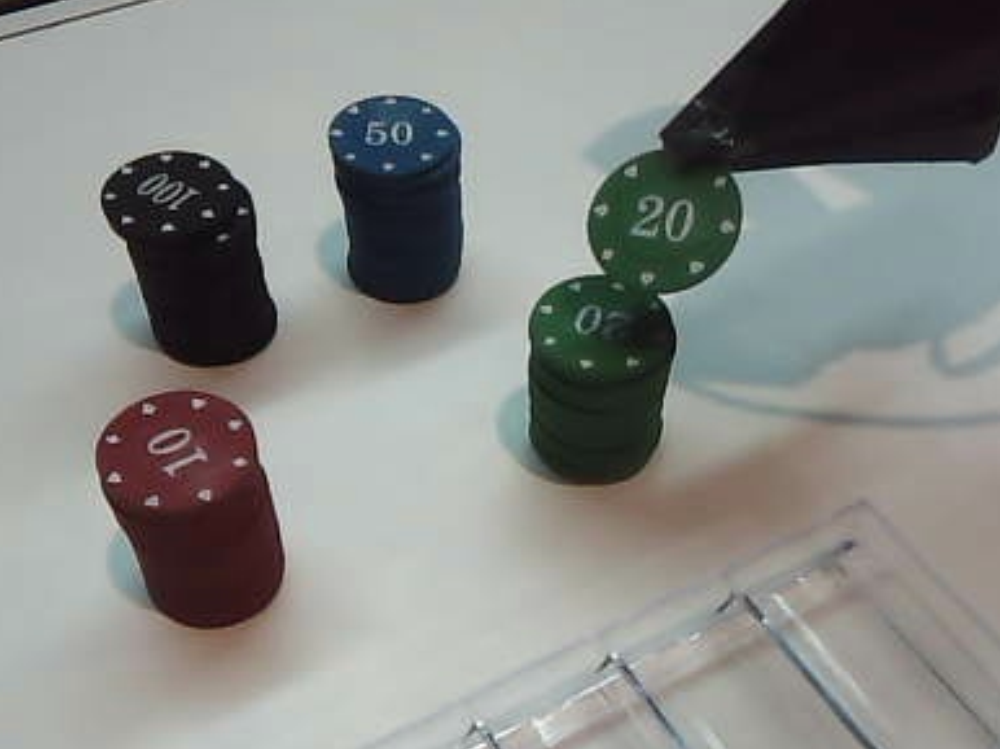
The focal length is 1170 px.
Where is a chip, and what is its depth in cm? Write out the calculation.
Location: (667, 226)
Endpoints: (592, 204), (730, 248)
Span in the image = √((730 − 592)² + (248 − 204)²) = 145 px
Actual span ≈ 3.7 cm
Distance from the camera = focal length × actual span / span in the image = 1170 × 3.7 / 145 = 29.9 cm
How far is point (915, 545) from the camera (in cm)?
33.9
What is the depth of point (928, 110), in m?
0.29
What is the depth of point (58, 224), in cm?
41.4
